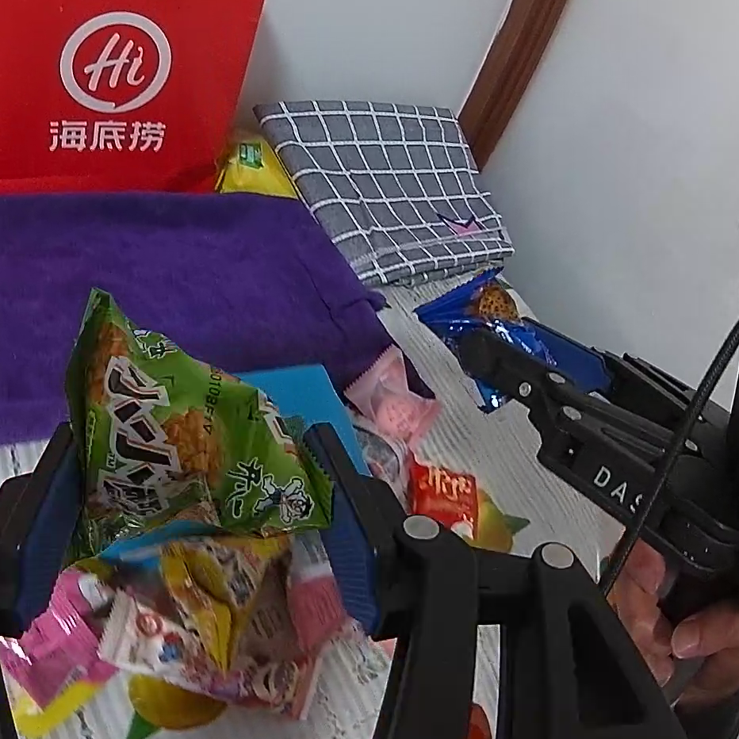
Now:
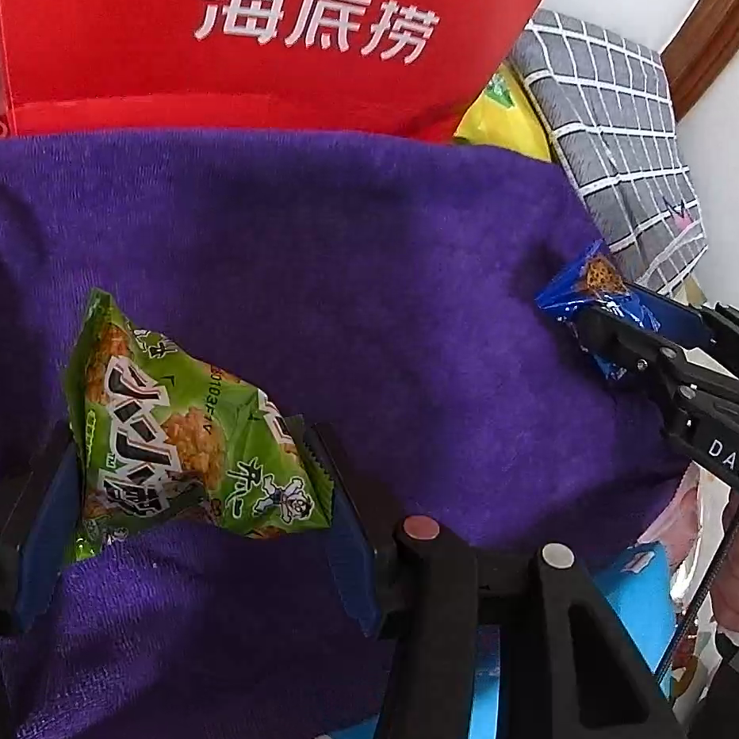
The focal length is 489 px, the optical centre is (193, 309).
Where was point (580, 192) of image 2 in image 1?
[311, 210]
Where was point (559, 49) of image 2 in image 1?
[312, 125]
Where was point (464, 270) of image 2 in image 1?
[209, 258]
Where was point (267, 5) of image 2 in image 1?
[78, 133]
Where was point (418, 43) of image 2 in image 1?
[158, 139]
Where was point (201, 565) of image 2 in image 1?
[35, 360]
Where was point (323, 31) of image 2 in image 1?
[107, 141]
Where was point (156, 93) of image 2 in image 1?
[36, 176]
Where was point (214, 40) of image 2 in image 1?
[58, 150]
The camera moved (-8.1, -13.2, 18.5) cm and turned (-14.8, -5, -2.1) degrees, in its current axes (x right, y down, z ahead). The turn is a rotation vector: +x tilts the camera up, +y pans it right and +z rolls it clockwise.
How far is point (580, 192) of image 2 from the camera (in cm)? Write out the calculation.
Match in image 1: (311, 210)
Lens distortion: too large to triangulate
Estimated depth ≈ 22.5 cm
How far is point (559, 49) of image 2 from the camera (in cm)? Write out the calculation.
Match in image 1: (312, 125)
Lens distortion: too large to triangulate
Estimated depth ≈ 23.7 cm
